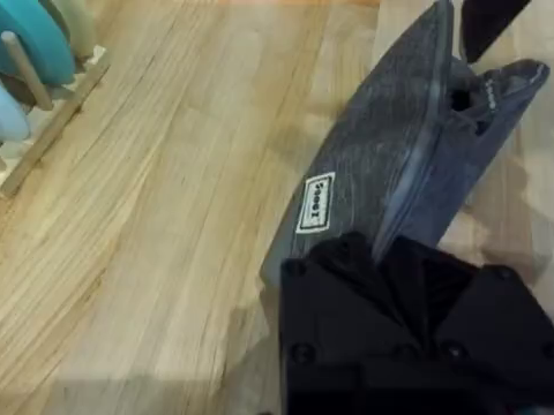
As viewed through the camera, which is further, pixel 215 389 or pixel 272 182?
pixel 272 182

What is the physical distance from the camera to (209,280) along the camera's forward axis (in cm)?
25.0

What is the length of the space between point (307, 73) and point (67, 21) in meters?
0.180

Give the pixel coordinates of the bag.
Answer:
(389,161)

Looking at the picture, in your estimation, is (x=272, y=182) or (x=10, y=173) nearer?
(x=10, y=173)

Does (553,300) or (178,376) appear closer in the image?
(178,376)

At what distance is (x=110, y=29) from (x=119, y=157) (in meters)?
0.122

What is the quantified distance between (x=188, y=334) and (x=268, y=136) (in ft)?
0.494

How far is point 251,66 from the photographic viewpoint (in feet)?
1.110

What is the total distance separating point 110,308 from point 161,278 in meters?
0.032

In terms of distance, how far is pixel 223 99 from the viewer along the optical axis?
1.040 ft

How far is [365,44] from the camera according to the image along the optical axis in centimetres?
37.5

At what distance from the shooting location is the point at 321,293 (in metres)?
0.127

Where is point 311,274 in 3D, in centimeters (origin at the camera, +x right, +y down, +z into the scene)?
(1.1, 2.2, 13.5)

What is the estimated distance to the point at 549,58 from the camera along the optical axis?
0.415 m

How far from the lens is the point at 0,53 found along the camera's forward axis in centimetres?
24.2

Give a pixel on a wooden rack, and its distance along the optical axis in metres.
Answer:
(45, 135), 0.266 metres

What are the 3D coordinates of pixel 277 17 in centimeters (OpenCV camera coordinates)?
(0.0, -16.7, 37.1)

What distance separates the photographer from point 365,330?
0.112 metres
